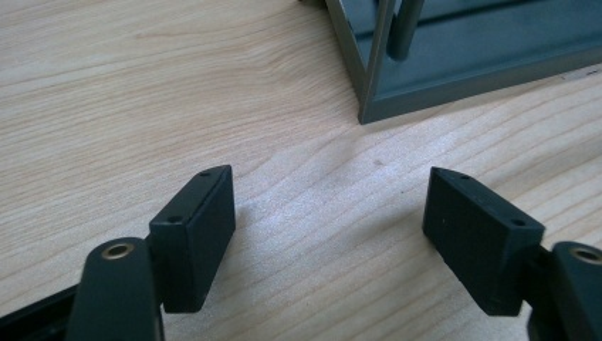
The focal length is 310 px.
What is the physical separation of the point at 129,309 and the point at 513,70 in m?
0.156

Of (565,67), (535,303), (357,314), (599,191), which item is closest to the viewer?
(535,303)

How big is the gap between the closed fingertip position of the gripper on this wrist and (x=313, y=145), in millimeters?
21

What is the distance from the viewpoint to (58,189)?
113mm

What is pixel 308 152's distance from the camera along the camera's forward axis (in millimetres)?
122

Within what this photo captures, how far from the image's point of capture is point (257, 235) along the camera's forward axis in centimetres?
10.6

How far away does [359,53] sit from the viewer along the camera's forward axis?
12.1 cm

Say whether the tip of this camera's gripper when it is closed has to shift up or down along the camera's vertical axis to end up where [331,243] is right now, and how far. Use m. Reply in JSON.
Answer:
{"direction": "down", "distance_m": 0.017}

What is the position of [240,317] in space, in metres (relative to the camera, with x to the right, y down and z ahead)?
(-0.018, 0.045, 0.093)

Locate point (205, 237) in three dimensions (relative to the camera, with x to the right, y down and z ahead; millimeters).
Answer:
(-22, 15, 70)

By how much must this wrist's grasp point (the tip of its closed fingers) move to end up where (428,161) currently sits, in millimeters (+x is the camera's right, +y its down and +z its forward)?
(40, -11, 7)

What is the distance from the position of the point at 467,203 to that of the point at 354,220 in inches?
1.63

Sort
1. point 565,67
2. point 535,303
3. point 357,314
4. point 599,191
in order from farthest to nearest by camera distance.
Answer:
point 565,67 > point 599,191 > point 357,314 > point 535,303

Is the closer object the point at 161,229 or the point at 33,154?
the point at 161,229

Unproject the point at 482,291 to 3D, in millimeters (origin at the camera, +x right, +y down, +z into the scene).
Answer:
(42, 28, 70)

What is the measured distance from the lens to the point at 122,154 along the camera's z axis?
0.121m

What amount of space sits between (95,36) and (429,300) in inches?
7.46

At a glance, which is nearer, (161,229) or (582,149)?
(161,229)

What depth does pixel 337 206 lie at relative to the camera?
111mm

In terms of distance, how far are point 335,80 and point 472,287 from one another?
0.100m

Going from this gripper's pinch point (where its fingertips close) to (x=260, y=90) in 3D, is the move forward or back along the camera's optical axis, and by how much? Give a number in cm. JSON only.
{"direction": "forward", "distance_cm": 2.4}

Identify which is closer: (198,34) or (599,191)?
(599,191)

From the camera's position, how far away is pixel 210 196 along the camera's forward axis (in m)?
0.075

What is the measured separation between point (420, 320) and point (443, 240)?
2.8 cm

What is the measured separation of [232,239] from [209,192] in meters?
0.034

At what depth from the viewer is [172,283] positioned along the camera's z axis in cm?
6.5

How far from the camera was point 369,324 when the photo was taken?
0.093m
